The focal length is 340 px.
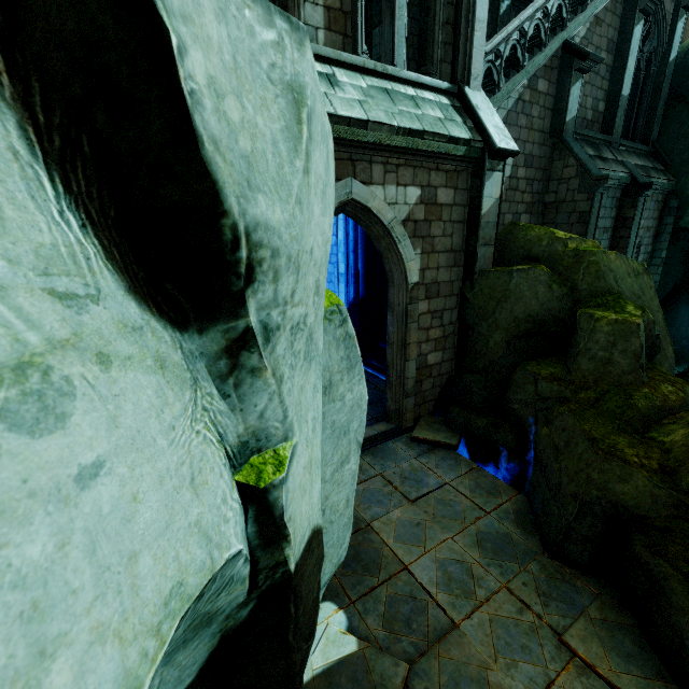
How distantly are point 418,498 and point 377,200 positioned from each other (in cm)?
551

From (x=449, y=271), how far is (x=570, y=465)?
4.57 metres

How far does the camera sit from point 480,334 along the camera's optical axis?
7742mm

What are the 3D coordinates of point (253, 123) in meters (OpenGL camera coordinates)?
(-0.33, 0.79, -1.23)

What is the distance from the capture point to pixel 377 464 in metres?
7.22

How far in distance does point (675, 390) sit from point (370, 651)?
601 cm

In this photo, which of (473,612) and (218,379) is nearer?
(218,379)

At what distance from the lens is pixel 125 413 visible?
927mm

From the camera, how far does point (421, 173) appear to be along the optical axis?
6.83m

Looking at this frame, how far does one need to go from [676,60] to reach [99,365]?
2230 centimetres

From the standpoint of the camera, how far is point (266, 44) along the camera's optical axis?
129cm

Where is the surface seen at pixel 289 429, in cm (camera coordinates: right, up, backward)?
(-26, -39, -161)

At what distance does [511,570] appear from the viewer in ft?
16.1

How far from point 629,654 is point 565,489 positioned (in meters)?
1.79

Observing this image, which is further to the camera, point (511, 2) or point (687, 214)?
point (687, 214)

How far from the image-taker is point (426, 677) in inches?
147

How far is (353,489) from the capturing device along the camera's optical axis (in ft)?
13.4

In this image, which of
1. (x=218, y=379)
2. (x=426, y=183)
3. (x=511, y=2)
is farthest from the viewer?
(x=511, y=2)

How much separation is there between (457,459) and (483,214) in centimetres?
535

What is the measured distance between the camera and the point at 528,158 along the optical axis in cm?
1049

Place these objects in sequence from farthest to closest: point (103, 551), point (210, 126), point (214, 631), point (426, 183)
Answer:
point (426, 183)
point (214, 631)
point (210, 126)
point (103, 551)

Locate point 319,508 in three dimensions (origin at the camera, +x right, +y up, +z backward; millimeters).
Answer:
(-155, -1006, -2111)

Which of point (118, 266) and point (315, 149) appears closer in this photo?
point (118, 266)
